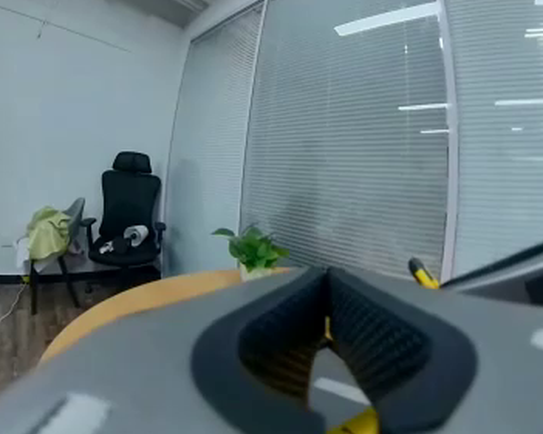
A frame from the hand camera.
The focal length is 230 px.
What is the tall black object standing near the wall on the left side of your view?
An office chair with a headrest

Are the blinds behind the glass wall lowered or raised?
The blinds are lowered.

how far apart the small potted plant at (x=256, y=254) and the surface at (x=296, y=260)
Answer in a sentence.
Taking depth into account, the small potted plant at (x=256, y=254) and the surface at (x=296, y=260) are 0.460 m apart.

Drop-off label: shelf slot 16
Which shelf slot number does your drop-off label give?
The label gives shelf slot 16.

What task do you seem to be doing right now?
Unclear; no object is clearly being handled

In this picture, how far from the camera is the small potted plant at (x=256, y=254)? Answer in a sentence.
The camera is separated from the small potted plant at (x=256, y=254) by 0.747 m.

